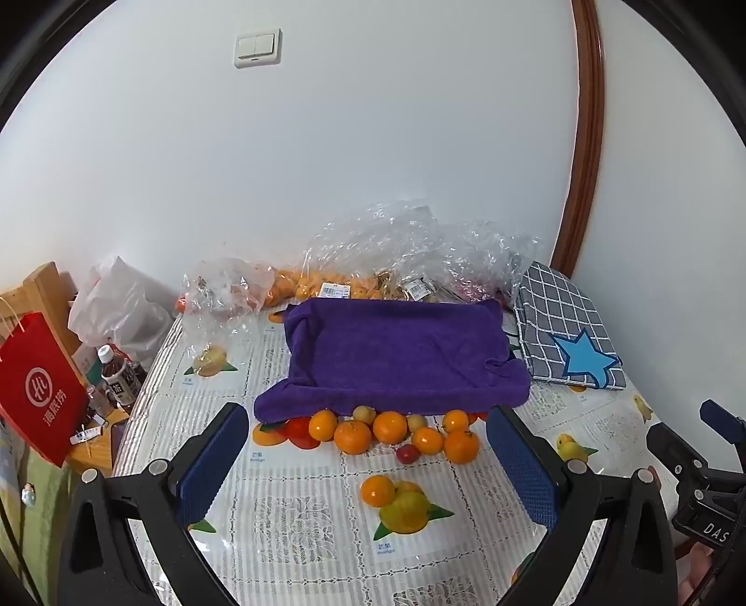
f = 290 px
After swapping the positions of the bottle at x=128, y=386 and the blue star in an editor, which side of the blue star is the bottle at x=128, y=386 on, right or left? right
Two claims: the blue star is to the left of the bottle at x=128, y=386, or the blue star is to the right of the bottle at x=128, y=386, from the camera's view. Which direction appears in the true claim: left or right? right
